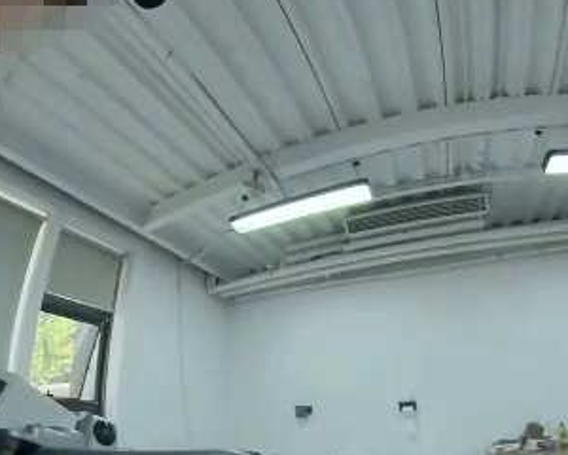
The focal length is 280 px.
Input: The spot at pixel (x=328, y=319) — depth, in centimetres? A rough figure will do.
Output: 305
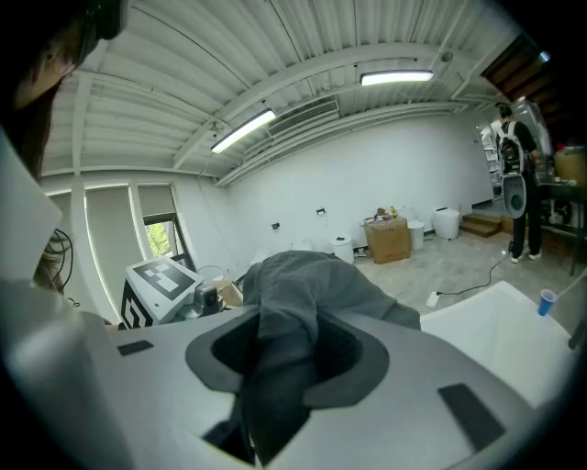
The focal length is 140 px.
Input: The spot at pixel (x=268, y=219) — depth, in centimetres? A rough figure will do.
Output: 336
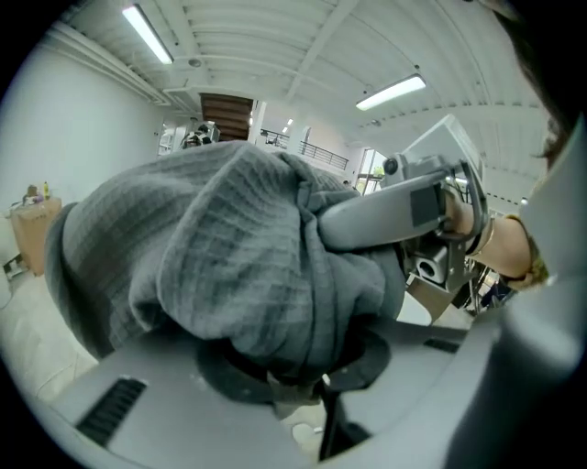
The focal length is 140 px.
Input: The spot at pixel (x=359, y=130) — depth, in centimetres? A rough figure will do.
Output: 269
